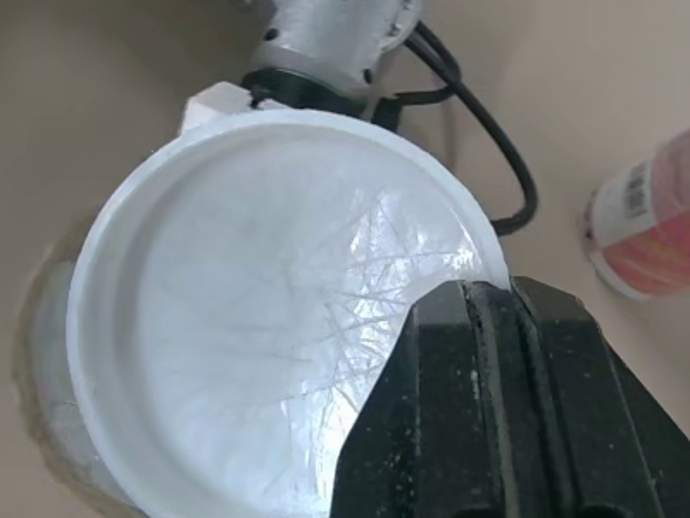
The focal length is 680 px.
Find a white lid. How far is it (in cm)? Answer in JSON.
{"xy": [254, 268], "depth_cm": 11.2}
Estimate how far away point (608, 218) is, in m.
0.31
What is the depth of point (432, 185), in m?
0.11
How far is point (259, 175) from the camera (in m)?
0.11
